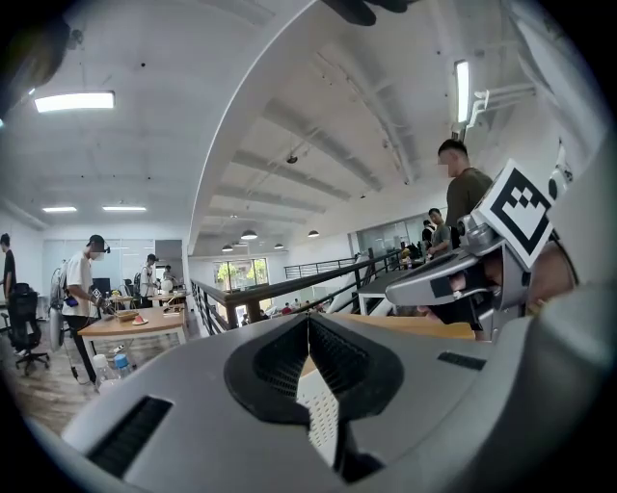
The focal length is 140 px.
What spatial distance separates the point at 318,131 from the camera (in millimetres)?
2403

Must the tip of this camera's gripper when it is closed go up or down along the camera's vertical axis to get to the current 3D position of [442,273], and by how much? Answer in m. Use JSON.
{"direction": "up", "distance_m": 0.029}

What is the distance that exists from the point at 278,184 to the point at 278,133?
6.214ft

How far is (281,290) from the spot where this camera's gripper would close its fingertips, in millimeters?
915

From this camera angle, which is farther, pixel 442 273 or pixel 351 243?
pixel 351 243

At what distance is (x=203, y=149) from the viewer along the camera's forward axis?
7.378ft

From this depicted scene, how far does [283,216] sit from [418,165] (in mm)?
5368

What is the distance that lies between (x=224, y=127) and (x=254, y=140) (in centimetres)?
216.3

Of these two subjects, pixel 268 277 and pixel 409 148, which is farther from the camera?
pixel 268 277

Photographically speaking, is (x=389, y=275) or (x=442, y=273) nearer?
(x=442, y=273)

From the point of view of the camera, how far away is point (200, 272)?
4.847 m

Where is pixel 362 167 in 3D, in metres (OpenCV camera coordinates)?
(1.599, -2.269, 3.828)

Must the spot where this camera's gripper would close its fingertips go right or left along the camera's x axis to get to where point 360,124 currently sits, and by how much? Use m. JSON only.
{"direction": "right", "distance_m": 0.992}

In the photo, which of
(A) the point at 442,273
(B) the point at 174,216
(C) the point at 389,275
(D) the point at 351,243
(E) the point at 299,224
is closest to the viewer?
(A) the point at 442,273

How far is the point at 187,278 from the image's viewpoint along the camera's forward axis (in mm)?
3626

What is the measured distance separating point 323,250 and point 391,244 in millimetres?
2764

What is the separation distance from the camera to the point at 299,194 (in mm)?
5088

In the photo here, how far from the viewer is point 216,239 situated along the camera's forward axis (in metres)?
5.755

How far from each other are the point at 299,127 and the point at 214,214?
3.930m

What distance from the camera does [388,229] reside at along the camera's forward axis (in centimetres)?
522.5

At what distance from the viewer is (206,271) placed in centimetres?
498.5

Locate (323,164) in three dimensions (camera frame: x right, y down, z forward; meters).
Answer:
(0.409, -2.176, 3.641)

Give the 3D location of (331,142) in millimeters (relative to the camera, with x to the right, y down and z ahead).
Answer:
(498, -2221, 2789)

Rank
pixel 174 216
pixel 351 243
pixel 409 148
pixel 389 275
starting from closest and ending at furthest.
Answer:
pixel 389 275 → pixel 409 148 → pixel 174 216 → pixel 351 243

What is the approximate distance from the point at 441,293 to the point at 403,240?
5937 mm

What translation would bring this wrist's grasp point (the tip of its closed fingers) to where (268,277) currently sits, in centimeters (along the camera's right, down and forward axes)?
(-167.9, 135.9, 579.4)

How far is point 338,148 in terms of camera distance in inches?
118.49
